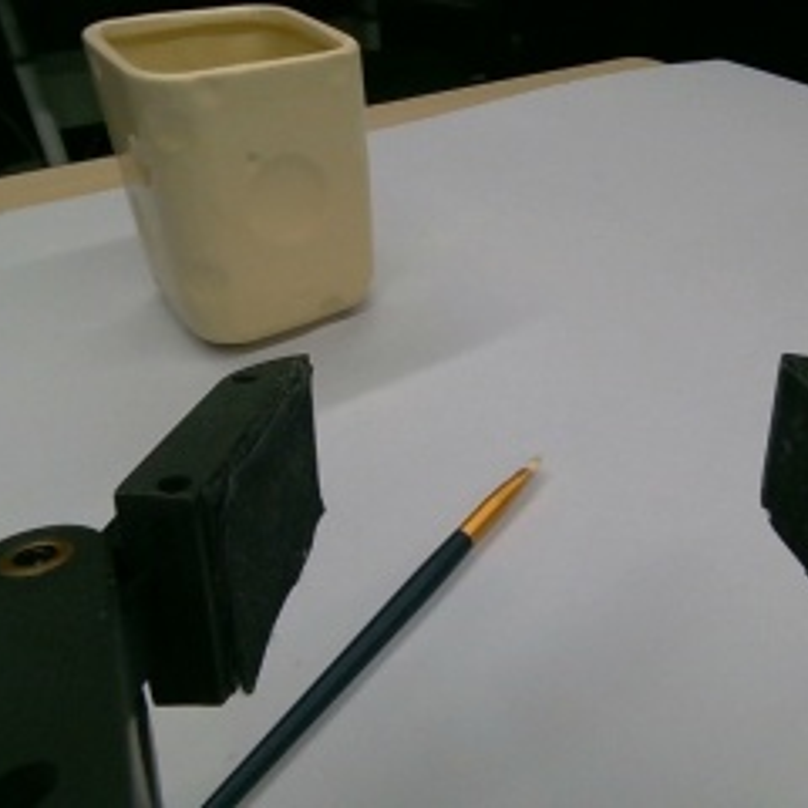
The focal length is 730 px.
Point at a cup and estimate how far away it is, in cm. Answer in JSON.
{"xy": [227, 82], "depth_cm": 23.3}
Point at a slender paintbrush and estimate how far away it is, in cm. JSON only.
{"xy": [422, 584], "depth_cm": 20.9}
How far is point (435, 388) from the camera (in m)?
0.286
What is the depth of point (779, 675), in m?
0.199
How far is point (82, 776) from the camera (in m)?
0.047
